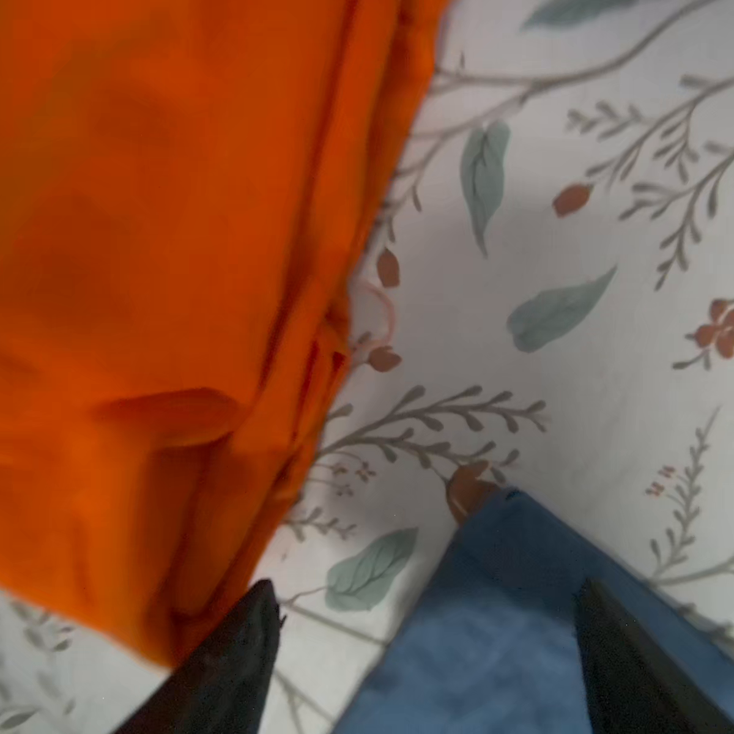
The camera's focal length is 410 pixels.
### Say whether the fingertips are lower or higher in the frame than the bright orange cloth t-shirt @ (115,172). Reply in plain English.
In the frame, the fingertips appear lower than the bright orange cloth t-shirt @ (115,172).

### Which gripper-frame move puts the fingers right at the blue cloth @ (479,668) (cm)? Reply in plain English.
1.5 cm to the right, 2.6 cm down and 0.2 cm forward to reach the blue cloth.

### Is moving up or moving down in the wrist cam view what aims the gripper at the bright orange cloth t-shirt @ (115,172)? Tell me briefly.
Up, in the camera frame.

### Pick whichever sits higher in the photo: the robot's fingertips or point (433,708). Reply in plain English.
In the photo, the robot's fingertips appear higher than point (433,708).

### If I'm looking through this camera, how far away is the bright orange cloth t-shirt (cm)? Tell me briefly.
The depth is 8.5 cm.

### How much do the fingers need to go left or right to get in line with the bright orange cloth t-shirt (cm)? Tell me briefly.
Roughly 6.3 cm to the left.

